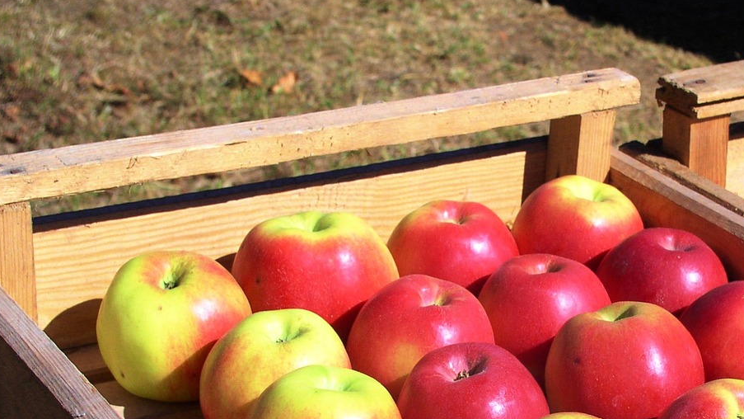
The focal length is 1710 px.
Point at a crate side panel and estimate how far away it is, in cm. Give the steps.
Pixel: (245, 208)
Edges: (38, 275), (540, 153)
Apparent size = √((540 - 38)² + (275 - 153)²) = 517 px
Real size ≈ 29.0 cm
Distance = focal length × real size / apparent size = 1710 × 29.0 / 517 = 95.9 cm
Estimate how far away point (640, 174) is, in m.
1.05
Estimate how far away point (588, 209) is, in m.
0.99
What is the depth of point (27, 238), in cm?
86.9
